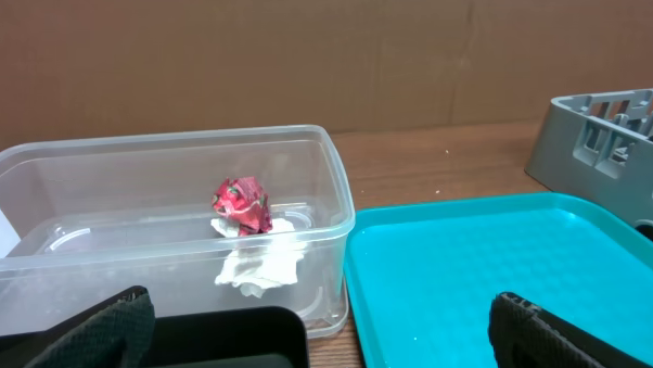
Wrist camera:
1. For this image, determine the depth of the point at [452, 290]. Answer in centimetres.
31.3 centimetres
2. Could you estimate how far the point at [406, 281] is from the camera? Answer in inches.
12.7 inches
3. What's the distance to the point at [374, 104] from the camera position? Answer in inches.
23.8 inches
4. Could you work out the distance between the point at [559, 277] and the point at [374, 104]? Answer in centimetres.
38.2 centimetres
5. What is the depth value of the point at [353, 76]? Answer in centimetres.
57.3 centimetres
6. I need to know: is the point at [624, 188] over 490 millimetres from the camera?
no
